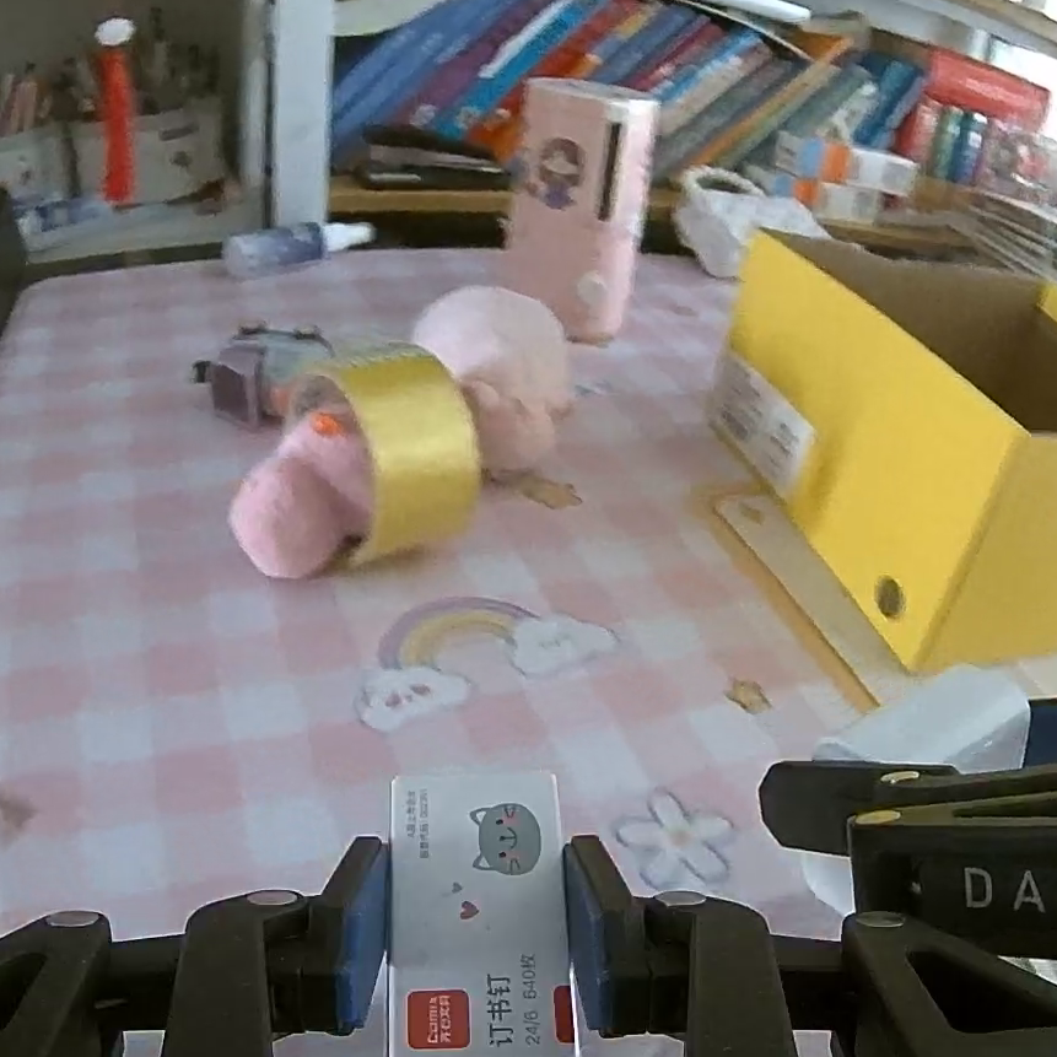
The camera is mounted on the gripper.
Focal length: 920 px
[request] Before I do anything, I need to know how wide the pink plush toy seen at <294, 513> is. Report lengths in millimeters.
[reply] Around 46 mm
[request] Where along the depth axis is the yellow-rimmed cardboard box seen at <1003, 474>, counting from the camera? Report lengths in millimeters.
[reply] Around 296 mm
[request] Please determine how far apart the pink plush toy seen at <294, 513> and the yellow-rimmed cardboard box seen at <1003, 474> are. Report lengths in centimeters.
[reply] Around 27.0 cm
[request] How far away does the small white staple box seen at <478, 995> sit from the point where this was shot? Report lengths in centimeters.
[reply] Around 12.5 cm
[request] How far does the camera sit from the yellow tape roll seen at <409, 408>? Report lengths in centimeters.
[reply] Around 33.0 cm
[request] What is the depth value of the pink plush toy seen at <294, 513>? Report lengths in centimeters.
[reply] Around 34.7 cm
